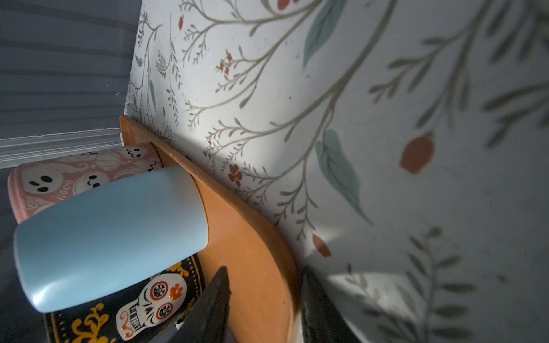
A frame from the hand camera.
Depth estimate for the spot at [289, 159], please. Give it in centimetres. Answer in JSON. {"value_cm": 8.6}
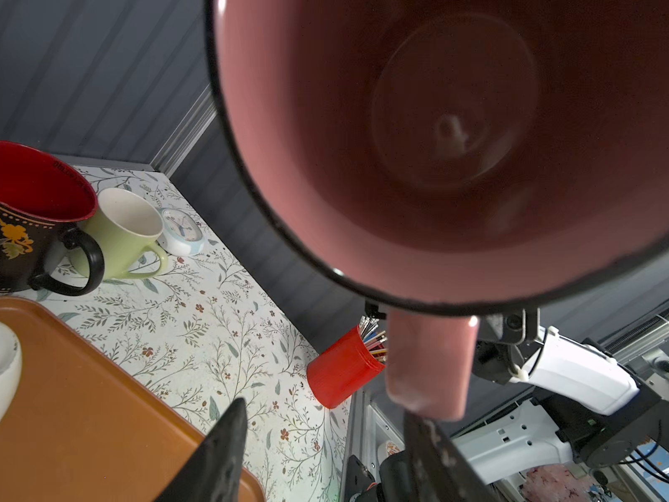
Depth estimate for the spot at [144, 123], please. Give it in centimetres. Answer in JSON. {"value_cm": 58.4}
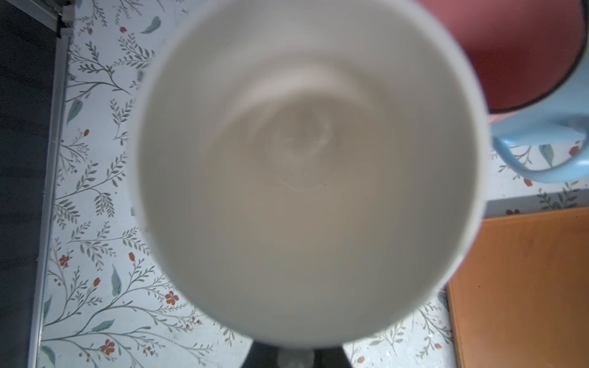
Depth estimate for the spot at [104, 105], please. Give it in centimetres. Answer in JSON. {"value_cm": 25.1}
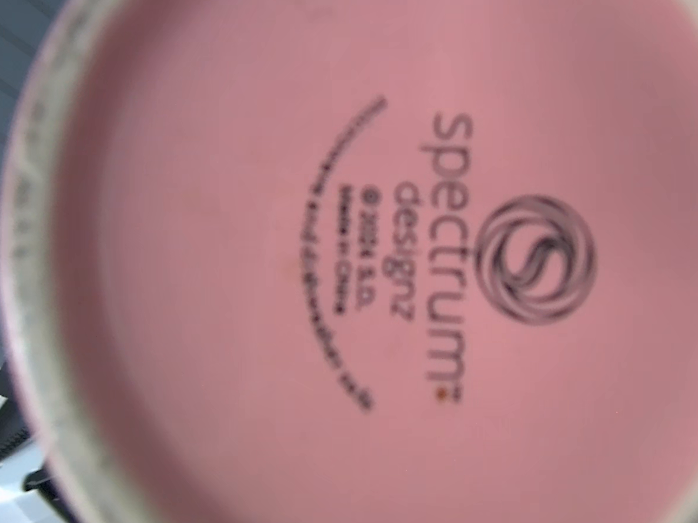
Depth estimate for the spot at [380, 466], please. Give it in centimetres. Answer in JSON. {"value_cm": 5.2}
